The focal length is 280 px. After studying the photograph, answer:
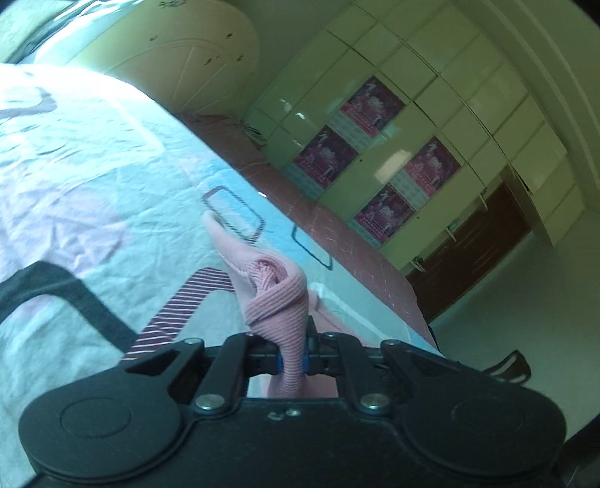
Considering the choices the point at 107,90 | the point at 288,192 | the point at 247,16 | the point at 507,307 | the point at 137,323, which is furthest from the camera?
the point at 507,307

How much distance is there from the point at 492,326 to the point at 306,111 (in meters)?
2.97

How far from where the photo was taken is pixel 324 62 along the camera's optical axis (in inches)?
76.97

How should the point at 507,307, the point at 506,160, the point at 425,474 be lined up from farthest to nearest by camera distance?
the point at 507,307, the point at 506,160, the point at 425,474

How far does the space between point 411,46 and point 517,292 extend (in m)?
2.80

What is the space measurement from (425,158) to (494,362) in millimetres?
2153

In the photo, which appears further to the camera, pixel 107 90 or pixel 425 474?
pixel 107 90

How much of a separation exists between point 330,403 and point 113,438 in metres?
0.05

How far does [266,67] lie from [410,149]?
1380 millimetres

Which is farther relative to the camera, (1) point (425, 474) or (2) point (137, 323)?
(2) point (137, 323)

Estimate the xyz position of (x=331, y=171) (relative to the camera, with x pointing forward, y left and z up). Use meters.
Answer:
(2.364, -0.328, 0.736)

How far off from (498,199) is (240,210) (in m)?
3.28

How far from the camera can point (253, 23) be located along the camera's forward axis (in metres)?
1.09

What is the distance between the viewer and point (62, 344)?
127 millimetres

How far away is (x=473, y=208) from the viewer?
2.65 meters

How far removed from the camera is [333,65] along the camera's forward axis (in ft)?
6.42

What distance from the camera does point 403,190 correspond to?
233.9cm

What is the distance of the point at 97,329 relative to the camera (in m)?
0.16

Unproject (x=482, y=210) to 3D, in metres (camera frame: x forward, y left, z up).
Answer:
(2.612, -2.136, 0.505)

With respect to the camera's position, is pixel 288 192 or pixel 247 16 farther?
pixel 288 192

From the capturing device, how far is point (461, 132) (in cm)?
199.3

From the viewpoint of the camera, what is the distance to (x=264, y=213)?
509mm

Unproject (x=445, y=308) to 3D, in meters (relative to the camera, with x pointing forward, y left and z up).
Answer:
(3.283, -2.016, -0.701)
